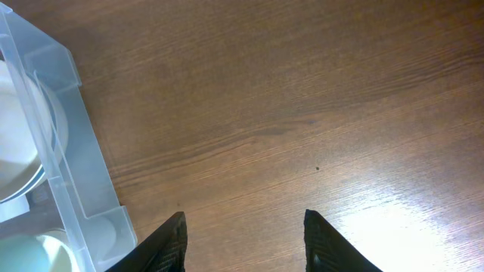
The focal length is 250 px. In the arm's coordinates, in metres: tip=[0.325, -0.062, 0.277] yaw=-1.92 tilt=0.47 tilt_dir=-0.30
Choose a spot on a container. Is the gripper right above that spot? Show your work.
Container: pixel (74, 207)
Going straight down, the gripper lands at: (245, 164)
Error right in the image ≈ -0.184 m
Error up in the image ≈ -0.037 m
Image right, in the arm's axes = (cos(yaw), sin(yaw)) = (cos(-1.92), sin(-1.92)) = (-0.342, -0.940)
Image up, in the arm's axes = (-sin(yaw), cos(yaw)) = (0.940, -0.342)
Move = error right × image right + error up × image up = -0.184 × (-0.342, -0.940) + (-0.037) × (0.940, -0.342) = (0.028, 0.186) m
Target = tip + move = (0.325, -0.062) + (0.028, 0.186) = (0.353, 0.124) m
Length of the move = √(0.028² + 0.186²) = 0.188 m
Lined up (within 0.02 m)? 0.188 ≥ 0.02, so no
